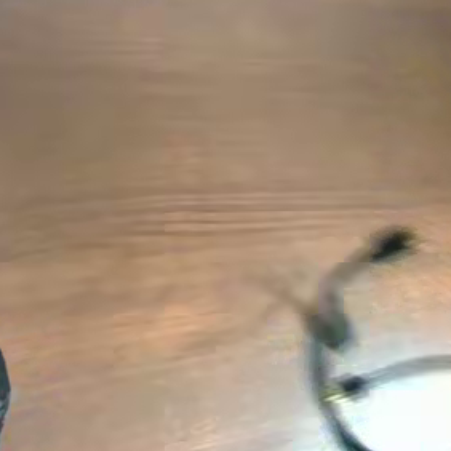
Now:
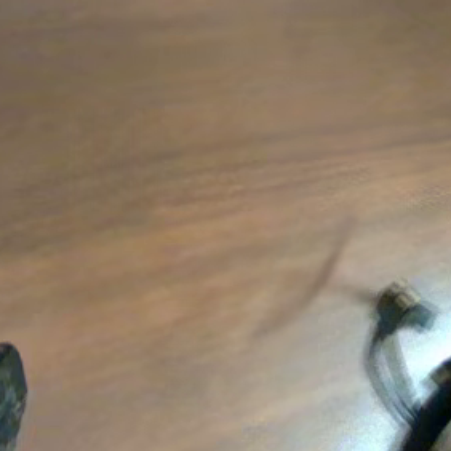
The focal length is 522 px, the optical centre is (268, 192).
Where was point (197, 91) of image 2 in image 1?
[181, 139]
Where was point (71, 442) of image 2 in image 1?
[23, 447]
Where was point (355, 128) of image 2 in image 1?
[317, 187]
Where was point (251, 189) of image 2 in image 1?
[220, 230]
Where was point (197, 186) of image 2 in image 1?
[171, 221]
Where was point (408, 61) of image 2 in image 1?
[369, 135]
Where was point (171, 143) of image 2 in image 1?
[153, 181]
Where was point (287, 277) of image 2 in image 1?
[243, 313]
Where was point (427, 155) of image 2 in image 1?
[379, 219]
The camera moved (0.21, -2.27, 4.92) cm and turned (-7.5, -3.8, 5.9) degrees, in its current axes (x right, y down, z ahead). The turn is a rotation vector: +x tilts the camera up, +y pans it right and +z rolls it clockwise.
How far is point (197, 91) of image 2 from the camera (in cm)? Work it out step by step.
Same point in image 1: (181, 139)
Lens distortion: small
Corrected for the turn = (181, 139) rotated by (7.5, 3.8, -5.9) degrees = (206, 77)
Disparity in y = 77 - 91 = -14 px
Pixels from centre = 77 - 192 = -115 px
Depth = (focal length × move down - pixels from centre × move ahead) / disparity = (522 × (-2.27) - (-115) × 4.92) / (-14) = (-1184.94 - (-565.8)) / (-14) = -619.14 / (-14) = 44.2 cm
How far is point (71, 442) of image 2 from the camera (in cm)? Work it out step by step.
Same point in image 1: (23, 447)
Lens distortion: small
Corrected for the turn = (23, 447) rotated by (7.5, 3.8, -5.9) degrees = (98, 382)
Disparity in y = 382 - 442 = -60 px
Pixels from centre = 382 - 192 = 190 px
Depth = (focal length × move down - pixels from centre × move ahead) / disparity = (522 × (-2.27) - 190 × 4.92) / (-60) = (-1184.94 - 934.8) / (-60) = -2119.74 / (-60) = 35.3 cm
